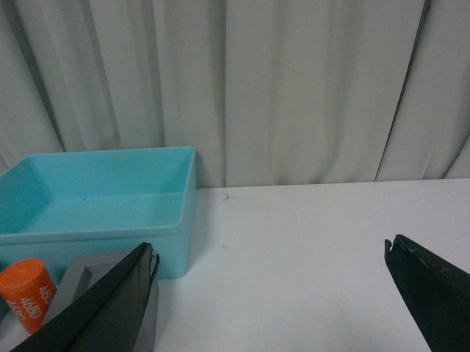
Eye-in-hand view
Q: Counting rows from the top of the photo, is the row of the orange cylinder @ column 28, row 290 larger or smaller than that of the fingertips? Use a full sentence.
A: The row number is larger for the orange cylinder @ column 28, row 290.
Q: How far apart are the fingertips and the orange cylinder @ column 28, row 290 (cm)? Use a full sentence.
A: The Euclidean distance from the gripper fingertips to the orange cylinder @ column 28, row 290 is 33.1 cm.
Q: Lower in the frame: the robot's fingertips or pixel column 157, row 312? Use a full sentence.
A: Pixel column 157, row 312 is lower in the frame.
